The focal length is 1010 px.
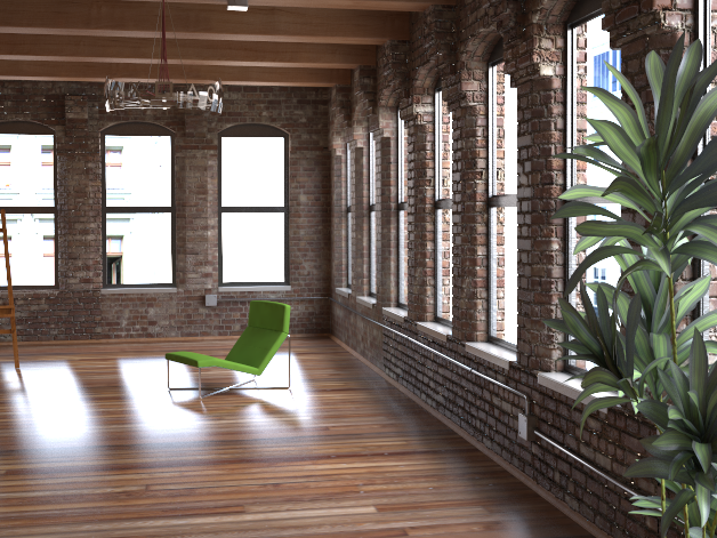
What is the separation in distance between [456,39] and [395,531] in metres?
3.71

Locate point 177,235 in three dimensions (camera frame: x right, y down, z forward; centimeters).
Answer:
(-236, -43, 1326)

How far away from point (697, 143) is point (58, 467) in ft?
16.3

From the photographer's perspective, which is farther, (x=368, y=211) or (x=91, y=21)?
(x=368, y=211)

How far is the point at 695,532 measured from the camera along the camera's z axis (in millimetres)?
3064

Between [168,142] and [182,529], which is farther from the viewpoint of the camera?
[168,142]

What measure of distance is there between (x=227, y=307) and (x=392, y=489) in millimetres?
7707

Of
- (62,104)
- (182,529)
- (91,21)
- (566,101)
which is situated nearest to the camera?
(182,529)

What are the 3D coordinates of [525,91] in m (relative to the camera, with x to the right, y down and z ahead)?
(0.99, -1.05, 5.97)

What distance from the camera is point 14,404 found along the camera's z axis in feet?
28.6

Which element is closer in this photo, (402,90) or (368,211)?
(402,90)

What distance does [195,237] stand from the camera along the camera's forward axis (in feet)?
43.4

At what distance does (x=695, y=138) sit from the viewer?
111 inches

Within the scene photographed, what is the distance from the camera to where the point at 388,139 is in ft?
33.2

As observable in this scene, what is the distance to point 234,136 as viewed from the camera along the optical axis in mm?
13434

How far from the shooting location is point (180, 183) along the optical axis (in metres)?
13.2

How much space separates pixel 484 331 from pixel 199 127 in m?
6.86

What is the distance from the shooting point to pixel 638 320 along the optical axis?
2.97m

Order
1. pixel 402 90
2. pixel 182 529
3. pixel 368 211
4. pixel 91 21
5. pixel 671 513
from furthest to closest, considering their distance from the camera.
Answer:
pixel 368 211 → pixel 402 90 → pixel 91 21 → pixel 182 529 → pixel 671 513

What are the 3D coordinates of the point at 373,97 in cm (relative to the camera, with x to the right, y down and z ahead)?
(16, -173, 1017)

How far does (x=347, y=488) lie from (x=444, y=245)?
2999mm

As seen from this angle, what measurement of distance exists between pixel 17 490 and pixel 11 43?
16.6ft

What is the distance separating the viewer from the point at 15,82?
1270cm
